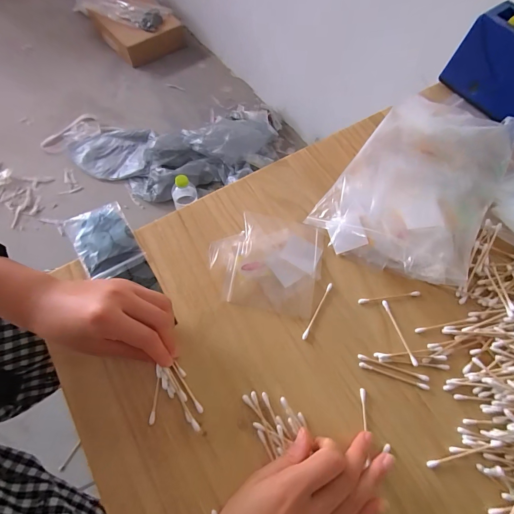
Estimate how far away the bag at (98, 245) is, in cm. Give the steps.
Opposite edges: (84, 213), (117, 277)
Actual size ≈ 8.5 cm
Apparent size = √((117 − 84)² + (277 − 213)²) = 72 px
Focal length ≈ 310 px
Distance = focal length × actual size / apparent size = 310 × 8.5 / 72 = 36.6 cm
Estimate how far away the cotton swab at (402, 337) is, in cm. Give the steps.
Opposite edges: (383, 300), (416, 366)
Actual size ≈ 7.9 cm
Apparent size = √((416 − 383)² + (366 − 300)²) = 74 px
Distance = focal length × actual size / apparent size = 310 × 7.9 / 74 = 33.1 cm
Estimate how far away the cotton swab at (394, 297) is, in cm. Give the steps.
Opposite edges: (357, 302), (420, 293)
Actual size ≈ 7.1 cm
Apparent size = √((420 − 357)² + (302 − 293)²) = 64 px
Distance = focal length × actual size / apparent size = 310 × 7.1 / 64 = 34.4 cm
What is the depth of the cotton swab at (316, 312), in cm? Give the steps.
Opposite edges: (331, 282), (303, 340)
Actual size ≈ 7.0 cm
Apparent size = √((331 − 303)² + (340 − 282)²) = 64 px
Distance = focal length × actual size / apparent size = 310 × 7.0 / 64 = 33.9 cm
